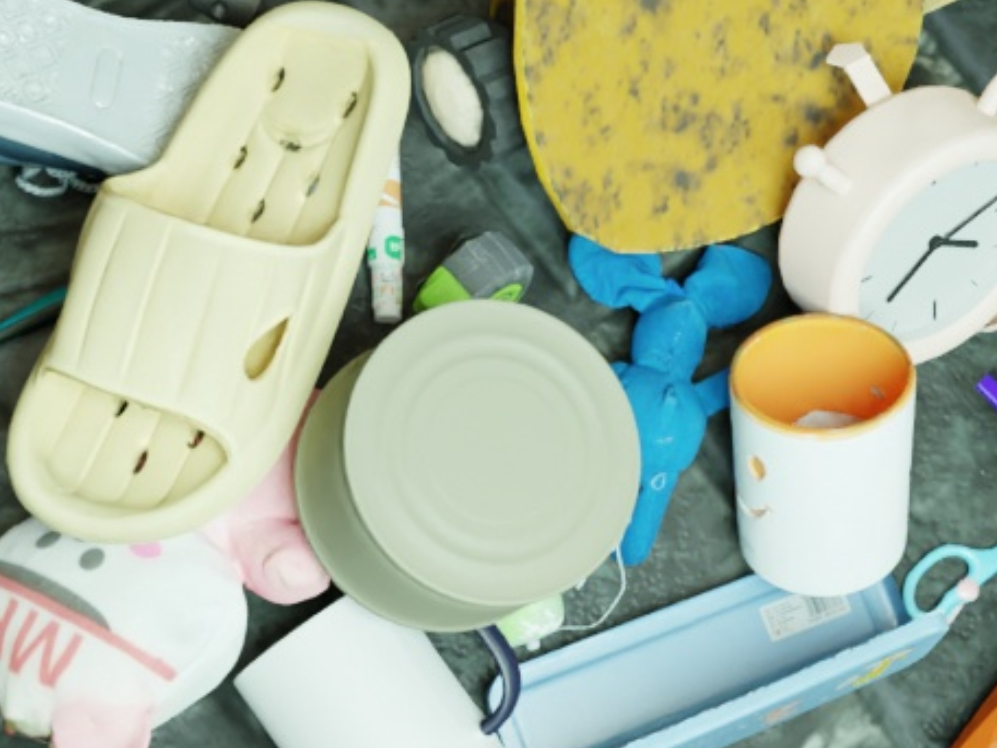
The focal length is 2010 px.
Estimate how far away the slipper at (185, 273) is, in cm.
83.0
